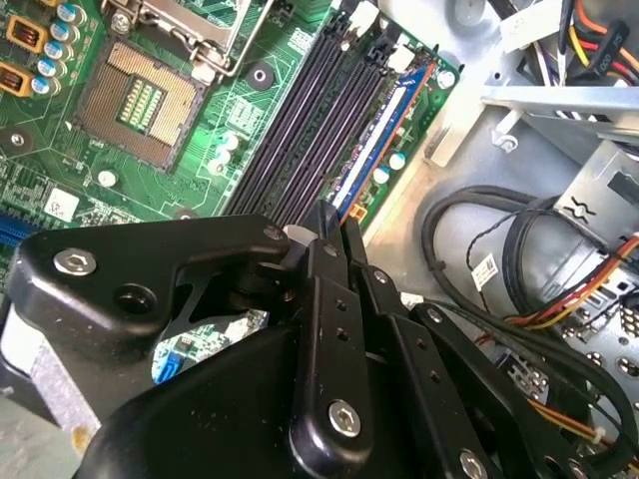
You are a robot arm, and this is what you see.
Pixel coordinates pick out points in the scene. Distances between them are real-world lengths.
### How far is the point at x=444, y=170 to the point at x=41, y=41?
approx. 19.3 cm

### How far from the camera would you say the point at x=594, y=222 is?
approx. 17.6 cm

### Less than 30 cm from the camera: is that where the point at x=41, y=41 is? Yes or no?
yes

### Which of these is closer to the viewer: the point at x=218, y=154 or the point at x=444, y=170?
the point at x=218, y=154

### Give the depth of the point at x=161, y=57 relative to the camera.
approx. 16.4 cm

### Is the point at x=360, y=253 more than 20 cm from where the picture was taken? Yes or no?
no

